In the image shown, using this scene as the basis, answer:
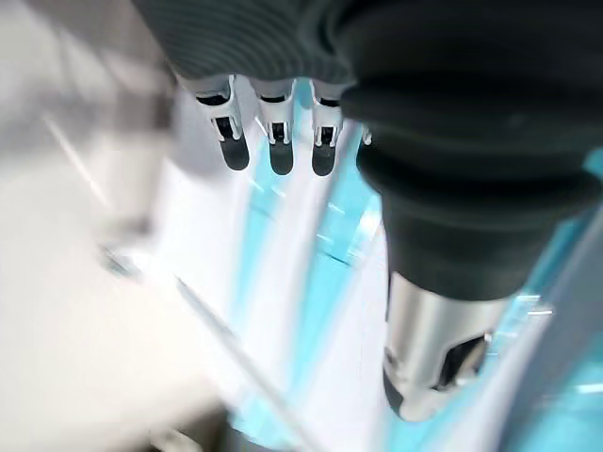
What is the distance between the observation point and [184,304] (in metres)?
0.434

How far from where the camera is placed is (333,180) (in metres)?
0.240

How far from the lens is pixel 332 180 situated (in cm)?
24.1

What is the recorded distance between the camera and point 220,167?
0.370m

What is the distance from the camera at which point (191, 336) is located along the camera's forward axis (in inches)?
21.04

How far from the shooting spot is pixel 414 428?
0.642 feet
